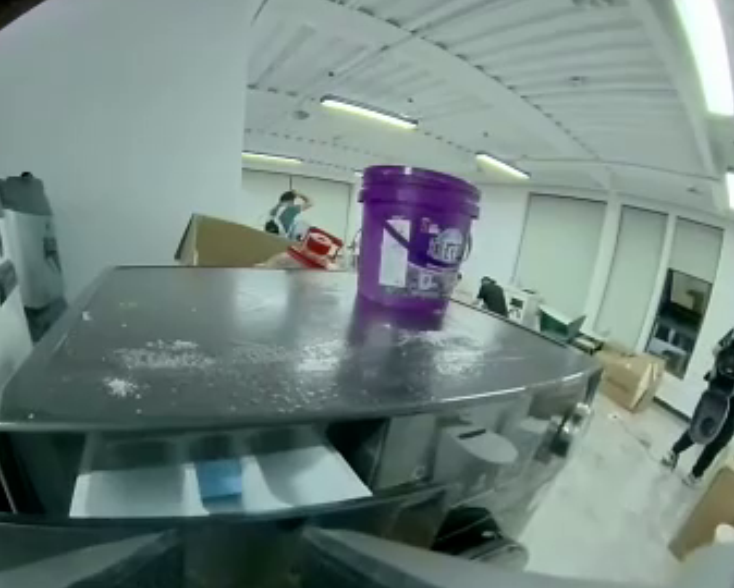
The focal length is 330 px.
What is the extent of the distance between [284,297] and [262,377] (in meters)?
0.258

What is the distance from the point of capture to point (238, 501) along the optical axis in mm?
144

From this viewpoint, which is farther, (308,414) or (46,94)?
(46,94)

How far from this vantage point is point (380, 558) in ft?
0.214

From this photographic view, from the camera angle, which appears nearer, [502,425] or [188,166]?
[502,425]

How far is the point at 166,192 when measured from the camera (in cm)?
130.4

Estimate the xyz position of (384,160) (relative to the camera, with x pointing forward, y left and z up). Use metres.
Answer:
(5.855, -0.370, 2.283)

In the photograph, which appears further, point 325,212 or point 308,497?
point 325,212

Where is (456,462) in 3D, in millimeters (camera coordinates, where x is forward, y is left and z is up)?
(232, -72, -119)

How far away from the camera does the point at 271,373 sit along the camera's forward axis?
0.197 meters

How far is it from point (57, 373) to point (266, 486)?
14.6 cm

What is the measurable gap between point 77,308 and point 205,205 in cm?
134.7

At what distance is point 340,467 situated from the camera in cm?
18.9

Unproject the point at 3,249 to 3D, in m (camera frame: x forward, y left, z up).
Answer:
(0.317, 0.548, 0.111)

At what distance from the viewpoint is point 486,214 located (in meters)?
6.139

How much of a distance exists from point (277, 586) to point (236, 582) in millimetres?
17

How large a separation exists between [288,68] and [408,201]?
393.4cm

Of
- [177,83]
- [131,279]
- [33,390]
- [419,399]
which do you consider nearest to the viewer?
[33,390]

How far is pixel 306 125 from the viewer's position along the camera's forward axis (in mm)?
4970

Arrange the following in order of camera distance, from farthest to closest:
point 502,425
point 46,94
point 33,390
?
point 46,94 → point 502,425 → point 33,390

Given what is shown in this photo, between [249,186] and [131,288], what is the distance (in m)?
5.619

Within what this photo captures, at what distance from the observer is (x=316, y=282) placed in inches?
23.96

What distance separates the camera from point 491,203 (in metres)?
6.114
